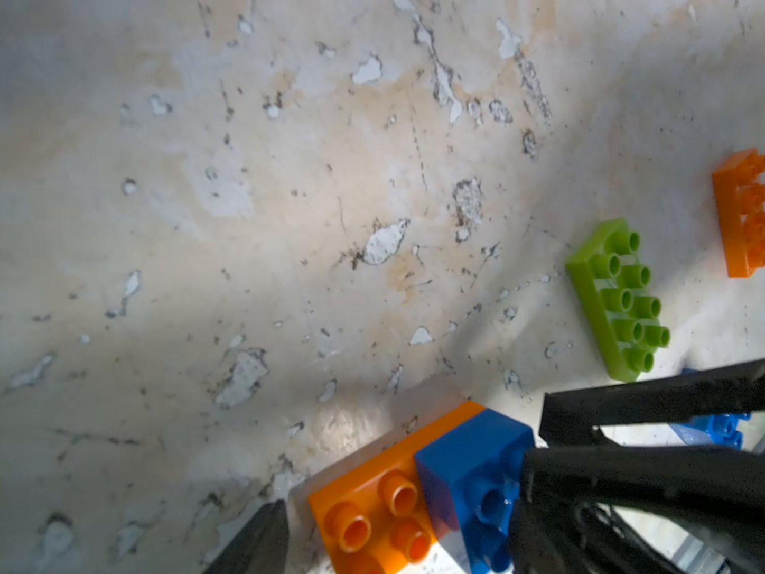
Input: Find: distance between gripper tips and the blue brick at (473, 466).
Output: about 0.9 inches
